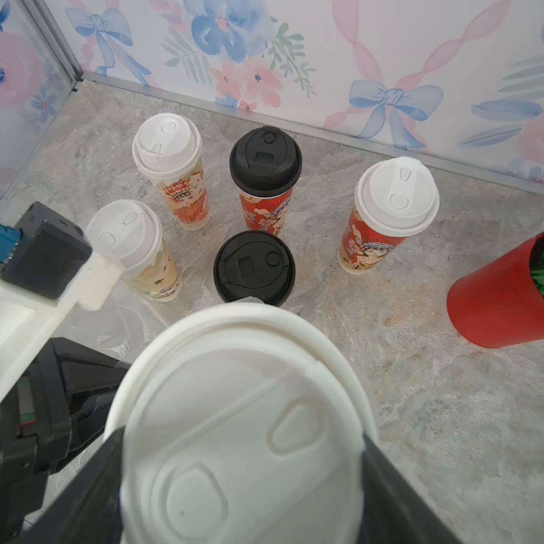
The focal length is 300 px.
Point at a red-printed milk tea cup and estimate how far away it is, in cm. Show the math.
Position in the image: (396, 189)
Edges: (358, 181), (402, 241)
Apparent size = √((402 − 358)² + (241 − 181)²) = 74 px
Actual size ≈ 8.2 cm
Distance = focal length × actual size ÷ apparent size = 300 × 8.2 ÷ 74 = 33.2 cm
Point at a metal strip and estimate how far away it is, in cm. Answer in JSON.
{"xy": [217, 108], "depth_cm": 64.3}
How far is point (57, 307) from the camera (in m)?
0.15
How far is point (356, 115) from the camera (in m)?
0.57
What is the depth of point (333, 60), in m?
0.50
